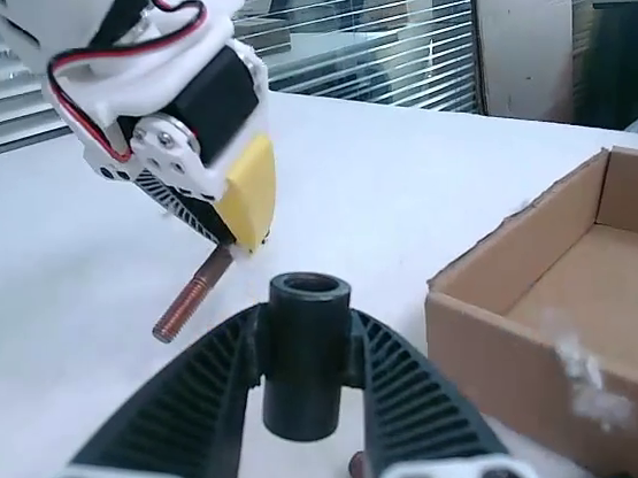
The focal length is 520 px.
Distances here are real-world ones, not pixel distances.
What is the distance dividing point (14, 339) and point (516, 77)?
101.0 centimetres

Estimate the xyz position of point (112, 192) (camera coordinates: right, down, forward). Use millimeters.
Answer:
(-162, -36, 412)

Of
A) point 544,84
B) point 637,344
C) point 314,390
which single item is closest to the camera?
point 314,390

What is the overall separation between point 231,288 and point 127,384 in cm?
7.2

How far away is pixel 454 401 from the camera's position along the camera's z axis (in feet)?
0.300

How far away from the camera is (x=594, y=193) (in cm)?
24.1

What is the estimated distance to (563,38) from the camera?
1.122 meters

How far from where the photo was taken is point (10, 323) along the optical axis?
10.29 inches

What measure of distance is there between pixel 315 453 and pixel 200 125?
0.110 metres

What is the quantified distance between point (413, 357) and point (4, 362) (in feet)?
0.684

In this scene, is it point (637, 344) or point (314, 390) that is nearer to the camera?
point (314, 390)

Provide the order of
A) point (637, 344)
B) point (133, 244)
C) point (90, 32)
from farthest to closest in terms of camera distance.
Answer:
point (133, 244)
point (637, 344)
point (90, 32)

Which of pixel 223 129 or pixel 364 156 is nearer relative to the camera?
pixel 223 129

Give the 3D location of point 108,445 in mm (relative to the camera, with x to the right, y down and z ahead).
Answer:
(-32, 32, 79)

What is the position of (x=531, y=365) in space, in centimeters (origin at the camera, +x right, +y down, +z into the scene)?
(5.7, 3.4, 13.8)

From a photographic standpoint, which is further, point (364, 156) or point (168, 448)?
point (364, 156)

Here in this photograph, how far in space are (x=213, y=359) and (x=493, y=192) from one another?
10.38 inches

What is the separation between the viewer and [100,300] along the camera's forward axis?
27.1 centimetres

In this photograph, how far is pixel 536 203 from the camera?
209mm

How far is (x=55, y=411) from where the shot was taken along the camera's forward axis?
0.201 m

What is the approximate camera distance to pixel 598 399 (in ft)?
0.406

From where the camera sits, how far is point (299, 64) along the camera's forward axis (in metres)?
0.756

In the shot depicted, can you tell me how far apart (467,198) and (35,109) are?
1.556 feet
